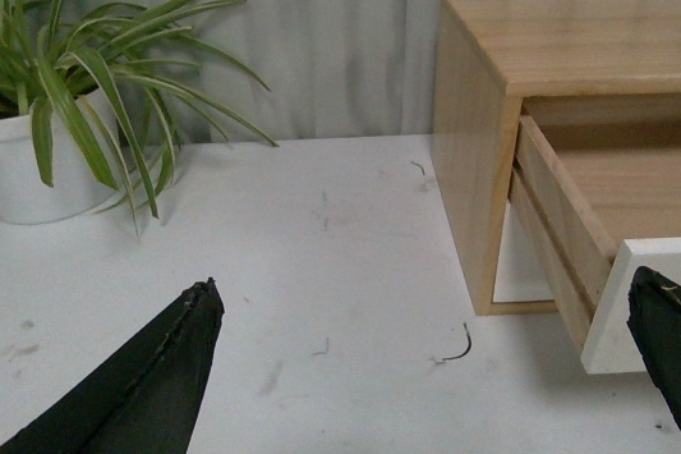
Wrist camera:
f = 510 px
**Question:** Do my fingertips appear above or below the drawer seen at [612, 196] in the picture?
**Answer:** below

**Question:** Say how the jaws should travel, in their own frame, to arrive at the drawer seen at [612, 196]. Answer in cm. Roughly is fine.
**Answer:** 17 cm to the right, 13 cm down and 22 cm forward

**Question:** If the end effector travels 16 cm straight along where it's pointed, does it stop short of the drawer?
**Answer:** yes

